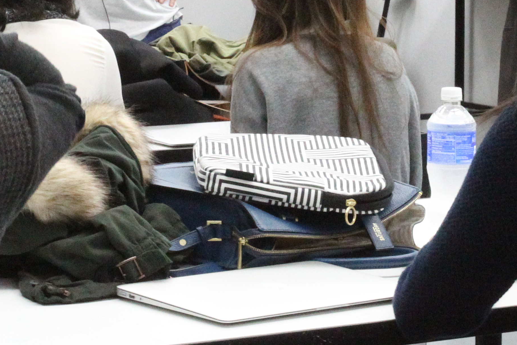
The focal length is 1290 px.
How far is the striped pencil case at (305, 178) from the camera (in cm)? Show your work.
Edges: (195, 174), (392, 183)
True size ≈ 30.3 cm
Size in the image = √((392 - 195)² + (183 - 174)²) = 197 px
Depth = focal length × true size / size in the image = 1290 × 30.3 / 197 = 198.4 cm
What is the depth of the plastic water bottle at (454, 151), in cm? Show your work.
Edges: (452, 87), (449, 202)
True size ≈ 25.6 cm
Size in the image = √((452 - 449)² + (202 - 87)²) = 115 px
Depth = focal length × true size / size in the image = 1290 × 25.6 / 115 = 287.2 cm
